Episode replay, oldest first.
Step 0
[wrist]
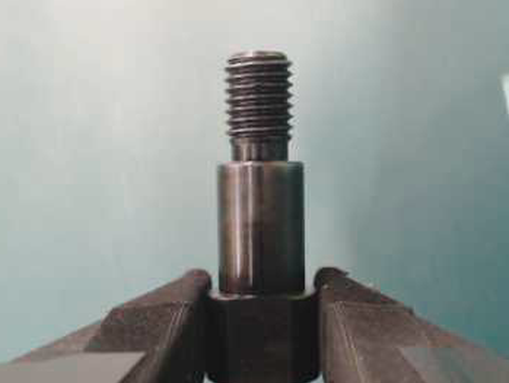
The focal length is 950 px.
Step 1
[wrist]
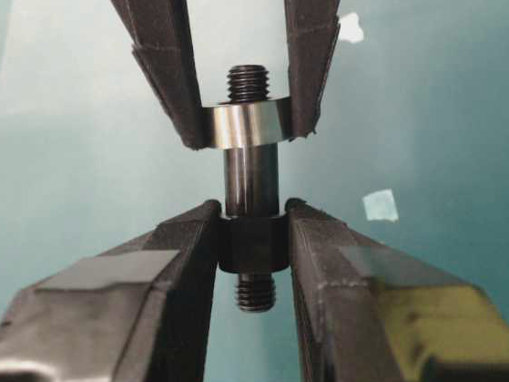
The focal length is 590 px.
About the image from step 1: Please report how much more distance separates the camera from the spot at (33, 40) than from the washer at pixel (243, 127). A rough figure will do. 15 centimetres
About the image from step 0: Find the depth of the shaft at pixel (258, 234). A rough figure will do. 15 centimetres
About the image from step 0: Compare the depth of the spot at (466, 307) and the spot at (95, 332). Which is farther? the spot at (466, 307)
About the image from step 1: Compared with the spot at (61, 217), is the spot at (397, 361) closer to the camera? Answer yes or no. yes
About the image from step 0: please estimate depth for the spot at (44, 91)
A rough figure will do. 25 centimetres
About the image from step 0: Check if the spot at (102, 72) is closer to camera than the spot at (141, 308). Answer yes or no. no
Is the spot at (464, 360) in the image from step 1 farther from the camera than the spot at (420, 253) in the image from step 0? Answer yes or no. no
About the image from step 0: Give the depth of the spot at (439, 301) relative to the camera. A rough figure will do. 21 centimetres
